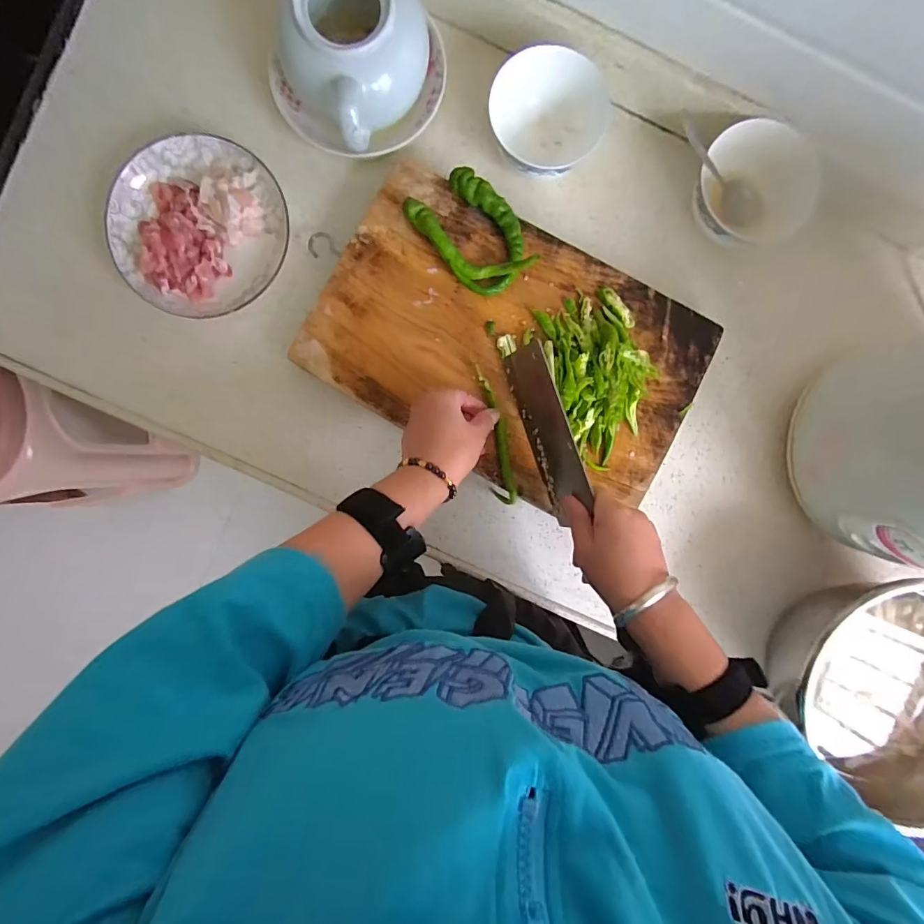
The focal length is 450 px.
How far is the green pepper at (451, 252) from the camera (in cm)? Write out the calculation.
Edges: (403, 204), (529, 266)
True span ≈ 13.6 cm
Span in pixels = √((529 - 403)² + (266 - 204)²) = 140 px
Distance from the camera = focal length · true span / span in pixels = 450 · 13.6 / 140 = 43.7 cm
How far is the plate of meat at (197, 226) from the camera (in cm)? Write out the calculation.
Edges: (103, 224), (289, 224)
True span ≈ 18.9 cm
Span in pixels = 289 - 103 = 186 px
Distance from the camera = focal length · true span / span in pixels = 450 · 18.9 / 186 = 45.7 cm
